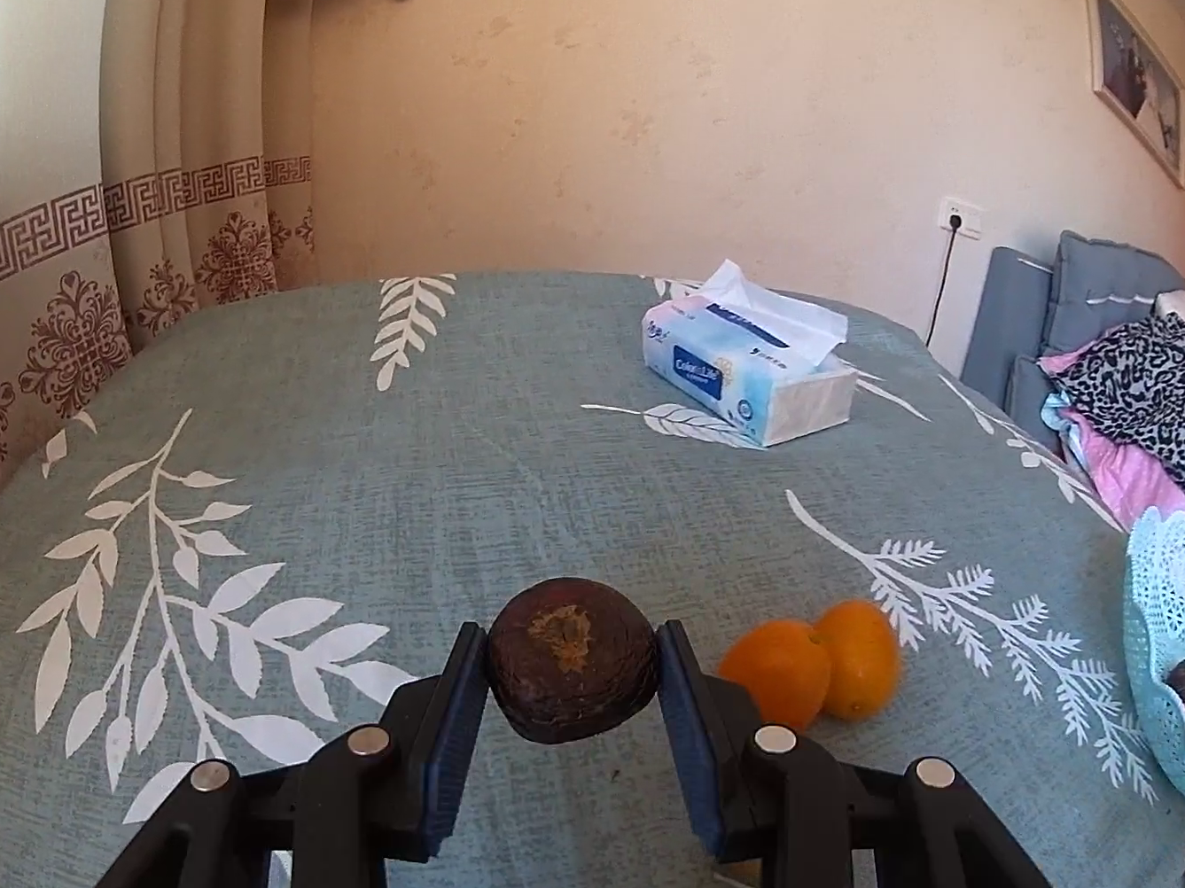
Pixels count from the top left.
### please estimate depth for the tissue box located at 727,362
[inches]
Estimated at 12.1 inches.

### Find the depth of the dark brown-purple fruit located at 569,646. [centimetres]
Close to 11.1 centimetres.

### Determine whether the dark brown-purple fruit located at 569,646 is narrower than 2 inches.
Yep

